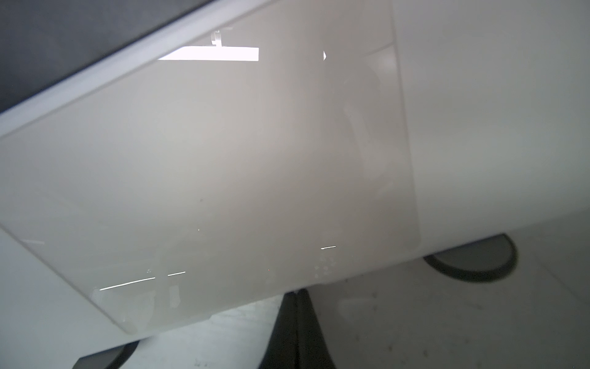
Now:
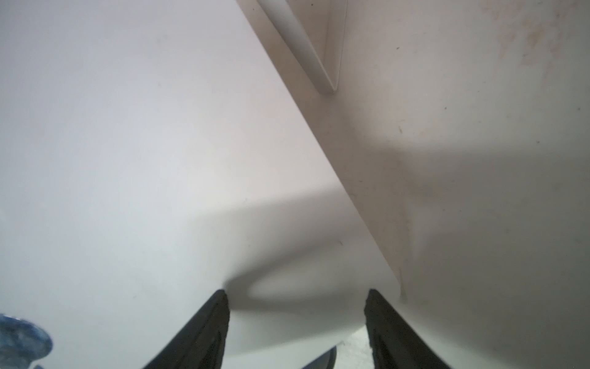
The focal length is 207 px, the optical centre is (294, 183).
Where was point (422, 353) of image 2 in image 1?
on the gripper
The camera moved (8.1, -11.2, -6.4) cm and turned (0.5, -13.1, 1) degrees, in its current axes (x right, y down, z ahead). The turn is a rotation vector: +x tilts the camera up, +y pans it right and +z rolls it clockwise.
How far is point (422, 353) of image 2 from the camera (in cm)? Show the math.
In image 1: it moves with the camera, so can't triangulate
Estimated depth ≈ 6.1 cm
